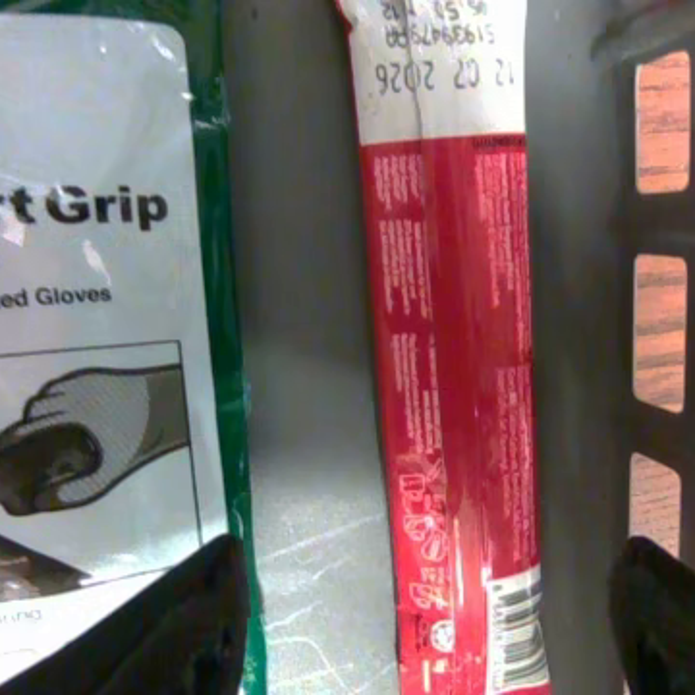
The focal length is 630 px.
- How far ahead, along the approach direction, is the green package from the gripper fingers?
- About 17 millimetres, forward only.
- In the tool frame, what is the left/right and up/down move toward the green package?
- Roughly 60 millimetres to the left and 39 millimetres up.
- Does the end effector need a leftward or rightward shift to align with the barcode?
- Easy: right.
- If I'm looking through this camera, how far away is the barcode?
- 135 millimetres, roughly.
